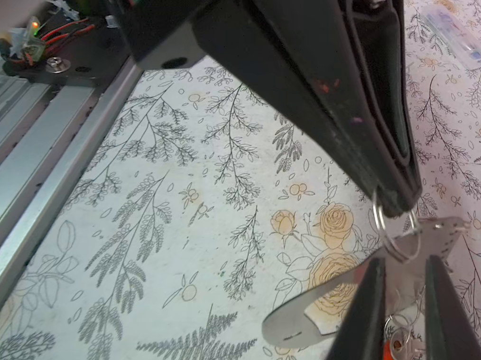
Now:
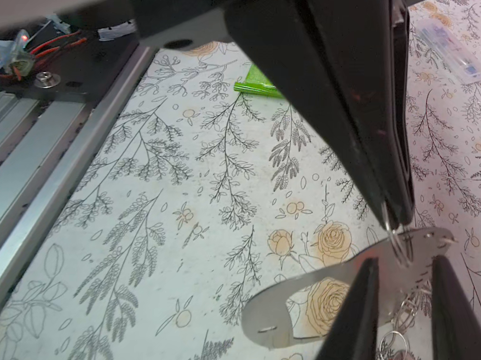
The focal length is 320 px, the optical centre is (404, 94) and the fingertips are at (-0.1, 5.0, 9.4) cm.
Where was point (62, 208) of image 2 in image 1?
[73, 187]
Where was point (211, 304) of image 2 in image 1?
[216, 279]
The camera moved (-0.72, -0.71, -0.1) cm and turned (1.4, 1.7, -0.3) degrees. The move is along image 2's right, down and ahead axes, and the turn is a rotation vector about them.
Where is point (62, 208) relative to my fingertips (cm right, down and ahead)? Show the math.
Match in image 1: (73, 187)
Lens distortion: small
Corrected for the turn = (73, 187) rotated by (-1.4, -1.7, 0.3) degrees = (50, 197)
Disparity in x = 50 - 62 = -12 px
Pixels from centre = 50 - 404 = -354 px
Depth = (focal length * move right - pixels from centre * move ahead) / disparity = (320 * (-0.72) - (-354) * (-0.1)) / (-12) = (-230.4 - 35.4) / (-12) = -265.8 / (-12) = 22.2 cm
Right of the camera ~ -23.9 cm
Down from the camera ~ 7.4 cm
From the fingertips = (right, down, depth) - fingertips = (-23.9, 7.4, 22.2) - (-0.1, 5.0, 9.4) = (-23.8, 2.4, 12.8) cm
Would closing now pinch that exact spot? no
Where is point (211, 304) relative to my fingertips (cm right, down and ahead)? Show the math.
Match in image 1: (216, 279)
Lens distortion: small
Corrected for the turn = (216, 279) rotated by (-1.4, -1.7, 0.3) degrees = (199, 292)
Disparity in x = 199 - 211 = -12 px
Pixels from centre = 199 - 404 = -205 px
Depth = (focal length * move right - pixels from centre * move ahead) / disparity = (320 * (-0.72) - (-205) * (-0.1)) / (-12) = (-230.4 - 20.5) / (-12) = -250.9 / (-12) = 20.9 cm
Right of the camera ~ -12.7 cm
Down from the camera ~ 13.0 cm
From the fingertips = (right, down, depth) - fingertips = (-12.7, 13.0, 20.9) - (-0.1, 5.0, 9.4) = (-12.6, 8.0, 11.5) cm
Would closing now pinch that exact spot? no
